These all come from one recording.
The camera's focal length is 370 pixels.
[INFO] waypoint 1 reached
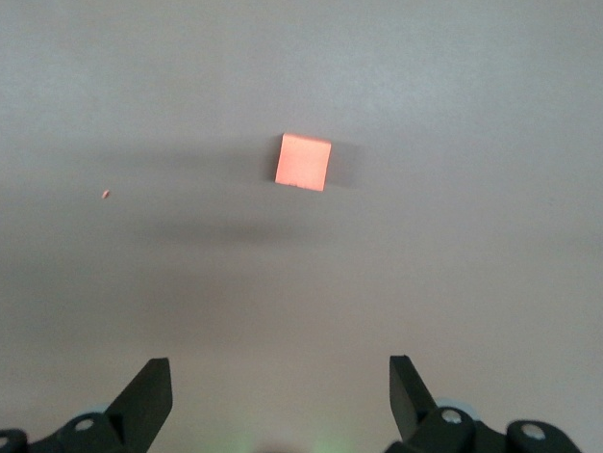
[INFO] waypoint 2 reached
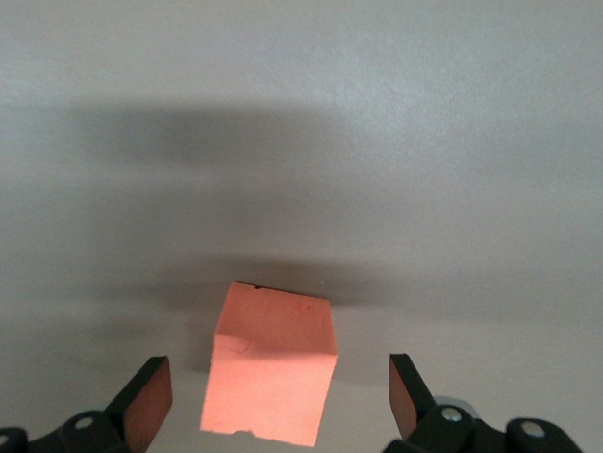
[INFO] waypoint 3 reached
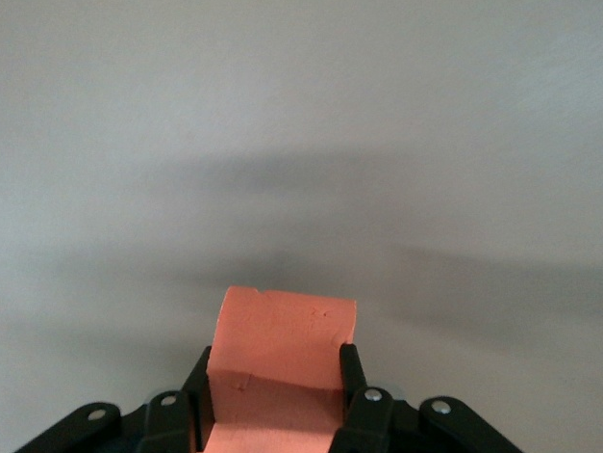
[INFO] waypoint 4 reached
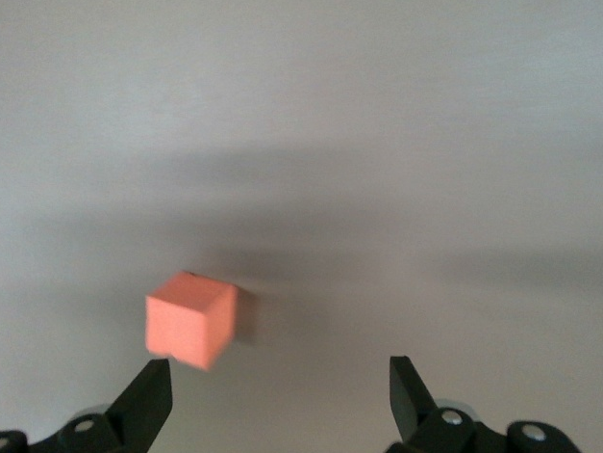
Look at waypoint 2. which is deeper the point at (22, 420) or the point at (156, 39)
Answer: point at (22, 420)
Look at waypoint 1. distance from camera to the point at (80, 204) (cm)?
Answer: 56.0
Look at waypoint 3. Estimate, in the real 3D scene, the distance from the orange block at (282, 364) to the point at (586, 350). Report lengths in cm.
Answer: 24.1
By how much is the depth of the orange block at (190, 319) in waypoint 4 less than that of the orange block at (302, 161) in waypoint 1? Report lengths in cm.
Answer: 15.2
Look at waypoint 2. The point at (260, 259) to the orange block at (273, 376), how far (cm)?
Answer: 7.2
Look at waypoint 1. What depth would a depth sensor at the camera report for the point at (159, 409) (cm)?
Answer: 13.9
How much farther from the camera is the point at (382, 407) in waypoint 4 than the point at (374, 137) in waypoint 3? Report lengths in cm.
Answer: 10.7
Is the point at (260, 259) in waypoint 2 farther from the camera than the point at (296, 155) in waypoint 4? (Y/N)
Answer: N
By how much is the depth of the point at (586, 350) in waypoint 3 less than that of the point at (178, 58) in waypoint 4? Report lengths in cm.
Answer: 7.7
